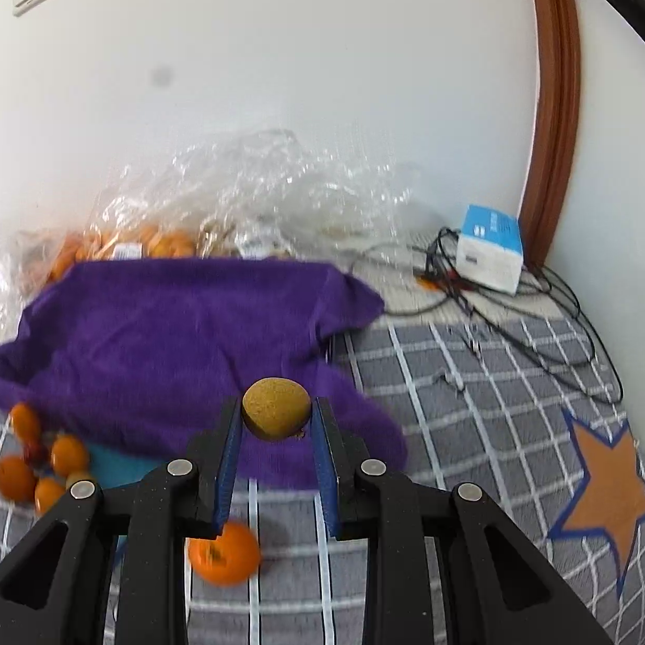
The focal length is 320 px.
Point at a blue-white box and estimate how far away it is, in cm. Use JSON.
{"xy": [491, 254], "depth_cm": 31.1}
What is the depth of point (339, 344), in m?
0.28
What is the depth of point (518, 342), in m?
0.26
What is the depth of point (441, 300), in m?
0.32
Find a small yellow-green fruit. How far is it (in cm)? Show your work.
Pixel: (277, 407)
Edge pixels: (243, 409), (311, 409)
Span in pixels = 311 − 243 = 68 px
True span ≈ 2.4 cm
Distance = focal length × true span ÷ span in pixels = 320 × 2.4 ÷ 68 = 11.3 cm
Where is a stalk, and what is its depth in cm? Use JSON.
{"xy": [224, 553], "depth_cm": 13.7}
